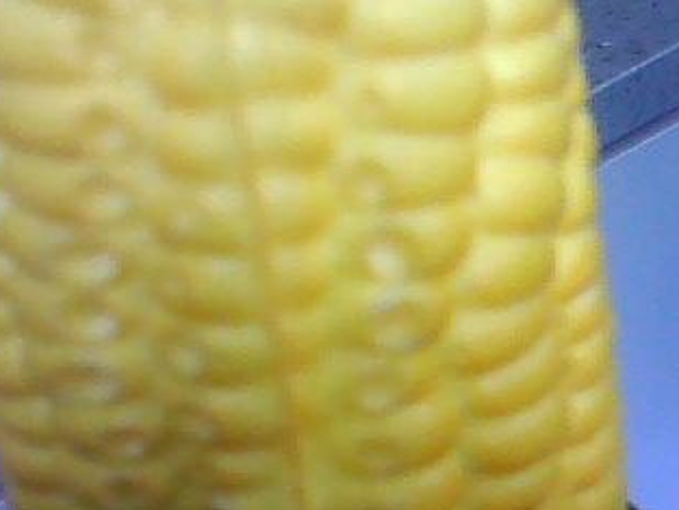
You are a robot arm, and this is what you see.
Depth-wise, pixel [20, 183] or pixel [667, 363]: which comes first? Pixel [20, 183]
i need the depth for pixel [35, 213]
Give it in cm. 7 centimeters
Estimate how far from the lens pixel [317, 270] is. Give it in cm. 7 centimeters
